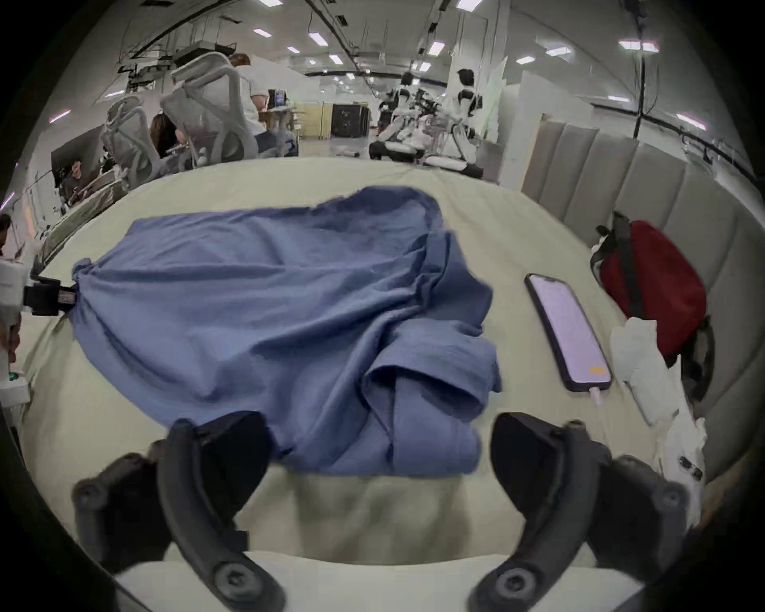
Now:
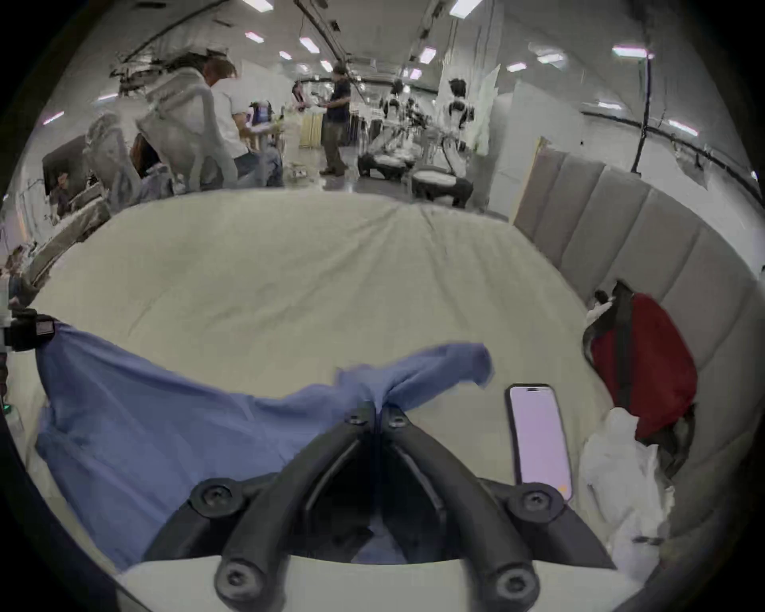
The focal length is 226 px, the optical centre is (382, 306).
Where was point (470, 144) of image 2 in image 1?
[479, 131]
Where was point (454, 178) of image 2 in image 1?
[465, 163]
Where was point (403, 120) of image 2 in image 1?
[413, 108]
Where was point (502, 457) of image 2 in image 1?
[534, 330]
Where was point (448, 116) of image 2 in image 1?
[457, 104]
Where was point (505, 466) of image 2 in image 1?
[539, 338]
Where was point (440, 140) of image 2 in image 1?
[450, 127]
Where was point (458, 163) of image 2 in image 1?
[468, 149]
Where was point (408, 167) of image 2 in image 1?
[418, 154]
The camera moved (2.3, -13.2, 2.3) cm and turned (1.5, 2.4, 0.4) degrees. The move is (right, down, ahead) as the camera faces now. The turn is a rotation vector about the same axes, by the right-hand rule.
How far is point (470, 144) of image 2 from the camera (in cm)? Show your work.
Same point in image 1: (479, 131)
Lens distortion: too large to triangulate
Depth ≈ 222.9 cm
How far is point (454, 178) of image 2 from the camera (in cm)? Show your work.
Same point in image 1: (465, 163)
Lens distortion: too large to triangulate
Depth ≈ 219.5 cm
